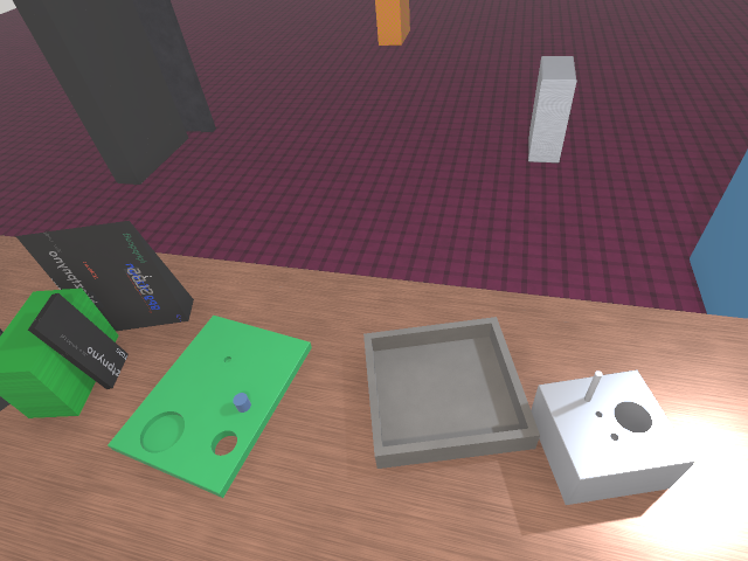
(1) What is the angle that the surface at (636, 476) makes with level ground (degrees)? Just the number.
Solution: 89
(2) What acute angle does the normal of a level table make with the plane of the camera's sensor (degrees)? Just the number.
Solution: 45
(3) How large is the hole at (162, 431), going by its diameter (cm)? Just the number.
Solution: 4.0
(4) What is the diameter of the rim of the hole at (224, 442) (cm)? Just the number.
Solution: 2.3
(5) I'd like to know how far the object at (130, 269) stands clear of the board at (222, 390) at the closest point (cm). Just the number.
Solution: 3.1
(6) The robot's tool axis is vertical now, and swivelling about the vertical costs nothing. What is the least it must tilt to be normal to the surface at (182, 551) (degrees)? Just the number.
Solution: 0
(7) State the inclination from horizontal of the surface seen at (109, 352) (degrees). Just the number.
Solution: 79
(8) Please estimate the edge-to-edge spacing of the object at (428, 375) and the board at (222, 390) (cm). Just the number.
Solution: 5.7
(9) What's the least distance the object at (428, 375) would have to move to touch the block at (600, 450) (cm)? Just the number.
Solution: 0.5
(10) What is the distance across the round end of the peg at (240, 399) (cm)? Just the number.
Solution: 1.3
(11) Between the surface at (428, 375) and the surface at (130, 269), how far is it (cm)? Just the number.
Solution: 31.6
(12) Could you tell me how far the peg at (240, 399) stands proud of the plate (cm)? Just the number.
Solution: 1.3
